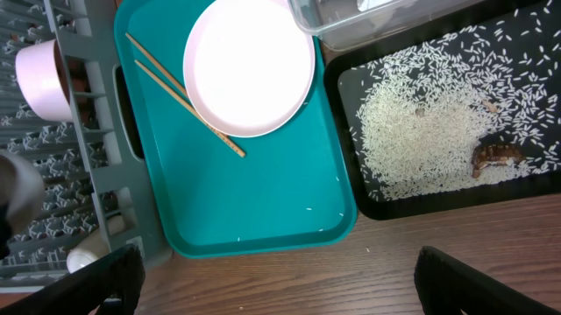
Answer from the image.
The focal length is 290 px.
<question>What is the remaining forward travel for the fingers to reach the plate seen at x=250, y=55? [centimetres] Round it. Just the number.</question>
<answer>33</answer>
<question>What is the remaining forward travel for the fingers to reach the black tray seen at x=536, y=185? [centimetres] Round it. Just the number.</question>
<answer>17</answer>
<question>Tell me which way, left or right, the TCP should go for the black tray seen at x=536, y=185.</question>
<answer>right</answer>
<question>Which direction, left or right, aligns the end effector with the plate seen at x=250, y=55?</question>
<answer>left</answer>
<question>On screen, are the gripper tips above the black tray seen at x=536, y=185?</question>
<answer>no</answer>
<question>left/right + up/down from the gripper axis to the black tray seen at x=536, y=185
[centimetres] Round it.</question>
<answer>right: 25, down: 7</answer>
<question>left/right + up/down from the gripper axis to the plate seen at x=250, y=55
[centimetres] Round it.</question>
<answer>left: 4, up: 4</answer>
